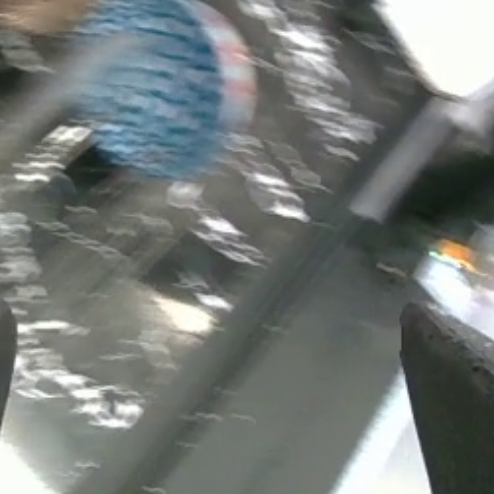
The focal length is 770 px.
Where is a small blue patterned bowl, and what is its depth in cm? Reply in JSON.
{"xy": [166, 107], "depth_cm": 47.0}
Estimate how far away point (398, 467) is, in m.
0.600
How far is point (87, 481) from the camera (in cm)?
47.2
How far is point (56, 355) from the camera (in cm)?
47.8
